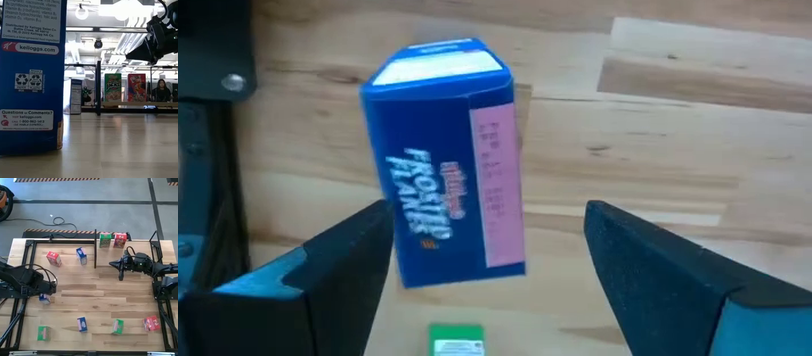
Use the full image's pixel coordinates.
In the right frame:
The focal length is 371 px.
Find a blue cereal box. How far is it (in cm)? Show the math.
Location: (442, 163)
Edge pixels: (377, 170), (518, 154)
Span in pixels = √((518 - 377)² + (170 - 154)²) = 142 px
Physical span ≈ 3.9 cm
Distance = focal length · physical span / span in pixels = 371 · 3.9 / 142 = 10.2 cm
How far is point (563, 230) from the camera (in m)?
0.259
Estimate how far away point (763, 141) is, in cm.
23.9
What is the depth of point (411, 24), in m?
0.206
